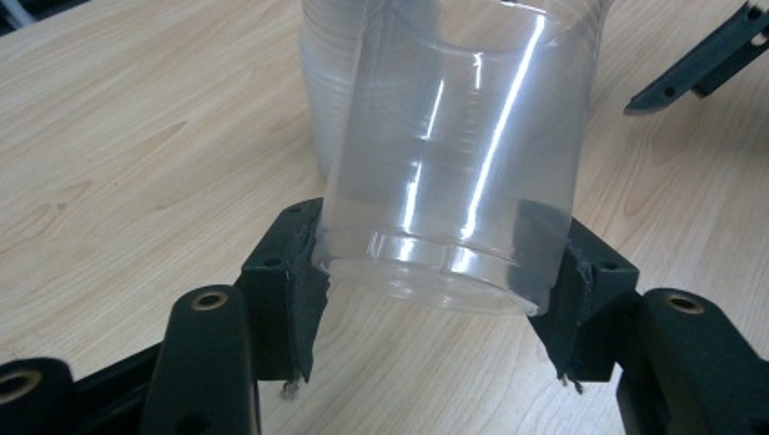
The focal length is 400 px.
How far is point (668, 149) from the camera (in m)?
0.28
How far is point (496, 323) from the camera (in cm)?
21.0
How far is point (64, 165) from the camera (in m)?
0.26
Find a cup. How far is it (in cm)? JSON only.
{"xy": [441, 232], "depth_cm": 7.2}
